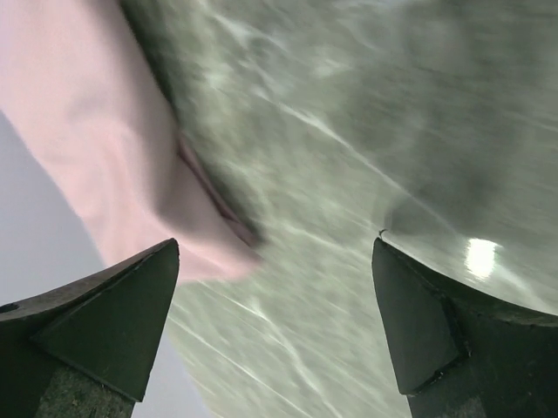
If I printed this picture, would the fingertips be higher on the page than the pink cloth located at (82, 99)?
No.

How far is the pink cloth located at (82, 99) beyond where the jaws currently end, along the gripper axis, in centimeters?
Around 8.0 cm forward.

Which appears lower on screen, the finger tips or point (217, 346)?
Point (217, 346) is lower in the photo.

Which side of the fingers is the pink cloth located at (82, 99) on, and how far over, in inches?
My estimate is 4.1 in to the left.

